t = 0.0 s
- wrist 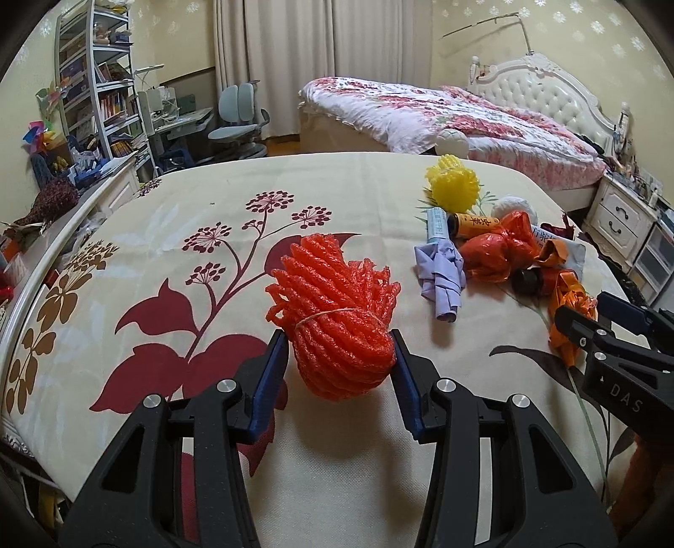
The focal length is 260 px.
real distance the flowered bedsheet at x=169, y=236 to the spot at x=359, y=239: 21.2cm
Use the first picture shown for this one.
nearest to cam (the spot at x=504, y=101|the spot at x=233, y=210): The spot at x=233, y=210
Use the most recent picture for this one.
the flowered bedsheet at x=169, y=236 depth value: 24.9cm
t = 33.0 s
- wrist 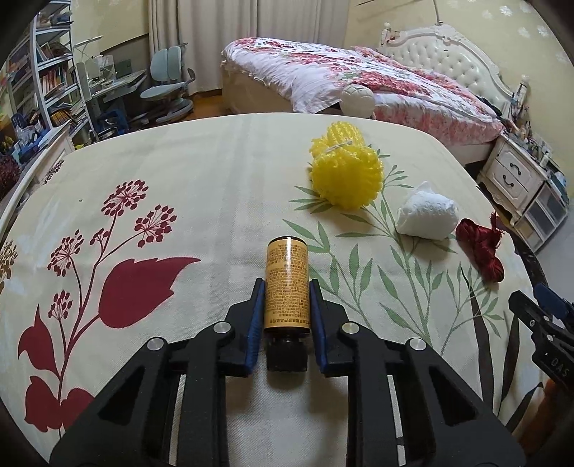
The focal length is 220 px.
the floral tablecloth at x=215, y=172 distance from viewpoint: 19.7cm
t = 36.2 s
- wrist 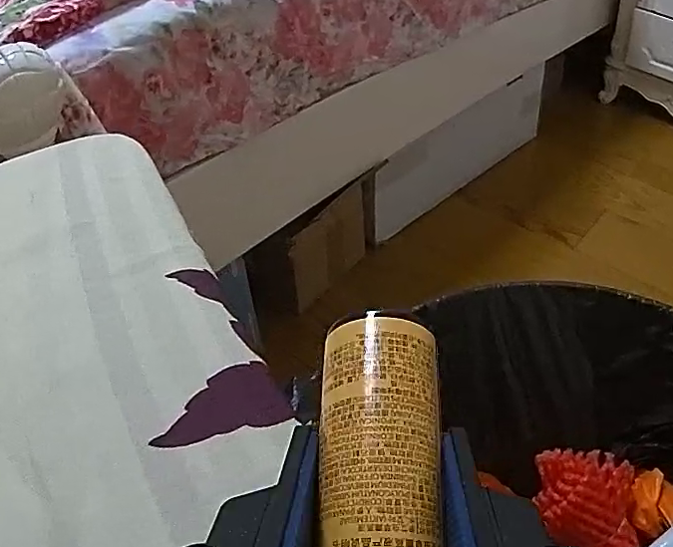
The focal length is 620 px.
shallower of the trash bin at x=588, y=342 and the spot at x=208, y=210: The trash bin at x=588, y=342
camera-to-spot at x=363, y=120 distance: 93.5cm
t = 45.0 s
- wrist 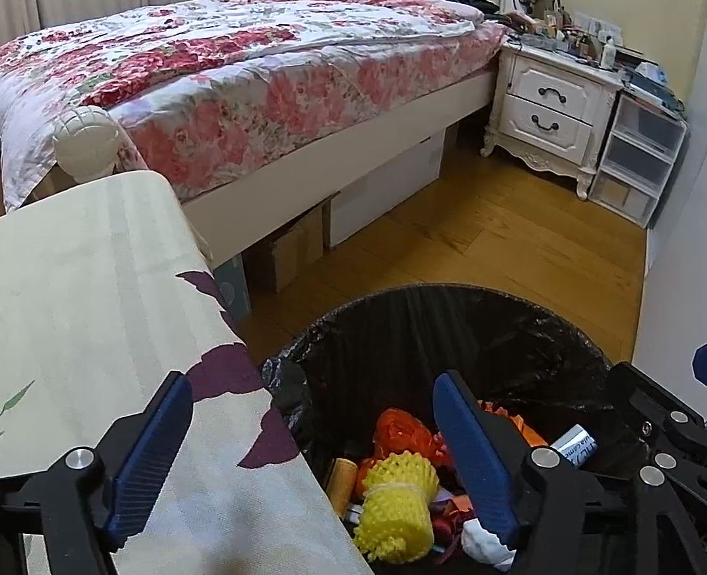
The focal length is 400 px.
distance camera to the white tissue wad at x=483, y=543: 21.0cm
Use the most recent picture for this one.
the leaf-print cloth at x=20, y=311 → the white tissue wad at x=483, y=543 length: 31.4cm
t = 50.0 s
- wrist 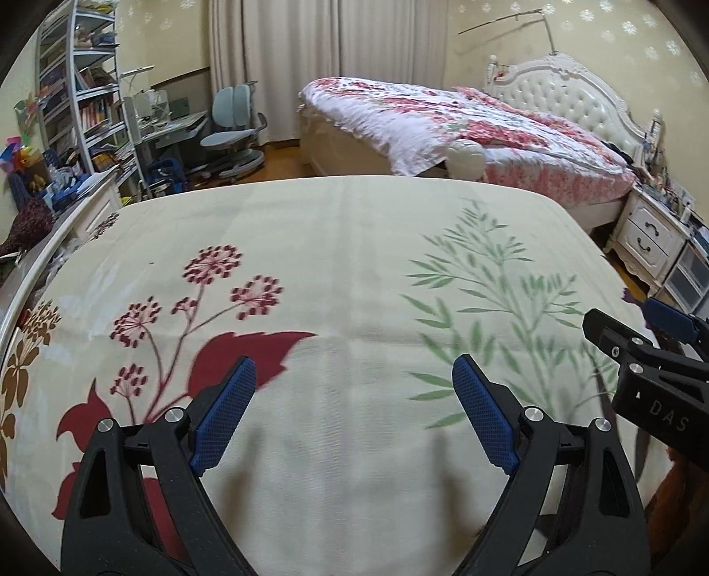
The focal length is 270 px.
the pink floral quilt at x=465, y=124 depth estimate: 60.8cm
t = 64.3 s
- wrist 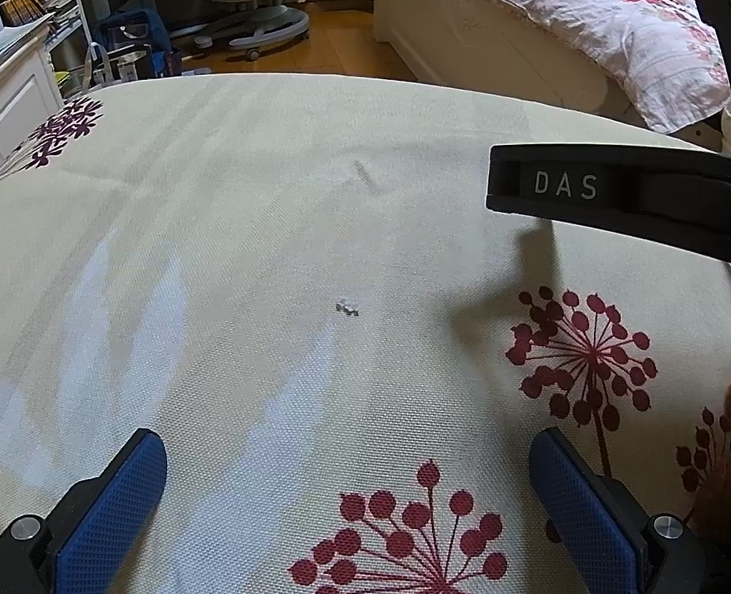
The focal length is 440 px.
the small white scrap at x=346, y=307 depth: 13.7cm
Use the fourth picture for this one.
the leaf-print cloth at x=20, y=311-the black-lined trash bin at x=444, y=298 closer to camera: The leaf-print cloth
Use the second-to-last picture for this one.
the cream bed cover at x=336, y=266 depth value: 21.1cm
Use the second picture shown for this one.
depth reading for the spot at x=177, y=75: 161.4cm
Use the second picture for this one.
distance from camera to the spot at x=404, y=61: 173.9cm
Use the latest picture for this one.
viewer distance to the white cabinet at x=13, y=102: 63.9cm
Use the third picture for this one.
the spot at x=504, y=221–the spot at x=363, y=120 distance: 49.5cm
